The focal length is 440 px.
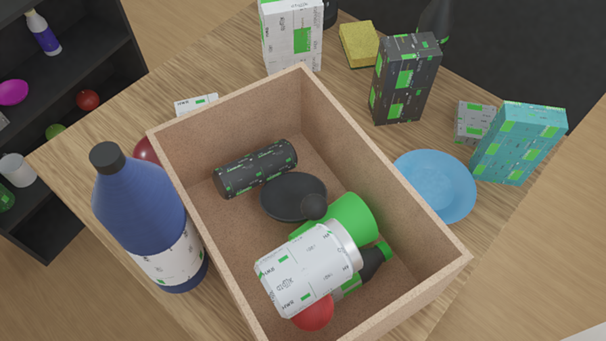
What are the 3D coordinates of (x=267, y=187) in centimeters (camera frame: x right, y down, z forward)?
(-5.8, 2.7, 71.8)

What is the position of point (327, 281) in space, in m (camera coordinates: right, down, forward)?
(0.027, 0.126, 0.501)

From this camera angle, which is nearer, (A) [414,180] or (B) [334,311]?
(B) [334,311]

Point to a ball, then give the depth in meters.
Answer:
(314, 207), 0.622 meters

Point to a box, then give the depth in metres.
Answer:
(471, 122), 0.805 metres

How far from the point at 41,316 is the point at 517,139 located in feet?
5.192

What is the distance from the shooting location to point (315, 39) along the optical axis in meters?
0.836

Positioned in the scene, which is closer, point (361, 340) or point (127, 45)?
point (361, 340)

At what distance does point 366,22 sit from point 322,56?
0.393 ft

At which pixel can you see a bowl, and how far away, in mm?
(289, 195), 729 mm

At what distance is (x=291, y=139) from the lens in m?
0.813

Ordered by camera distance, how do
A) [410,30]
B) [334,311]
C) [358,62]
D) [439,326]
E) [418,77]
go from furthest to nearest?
[439,326] → [410,30] → [358,62] → [418,77] → [334,311]

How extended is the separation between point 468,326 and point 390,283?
3.261 ft

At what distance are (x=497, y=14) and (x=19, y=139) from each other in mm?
1498

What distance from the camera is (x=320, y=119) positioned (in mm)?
708

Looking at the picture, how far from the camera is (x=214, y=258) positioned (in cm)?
51.5

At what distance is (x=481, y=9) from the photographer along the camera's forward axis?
929mm

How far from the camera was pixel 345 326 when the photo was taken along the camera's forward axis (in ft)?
2.084

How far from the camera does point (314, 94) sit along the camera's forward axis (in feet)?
2.238

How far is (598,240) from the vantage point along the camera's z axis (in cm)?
165.9
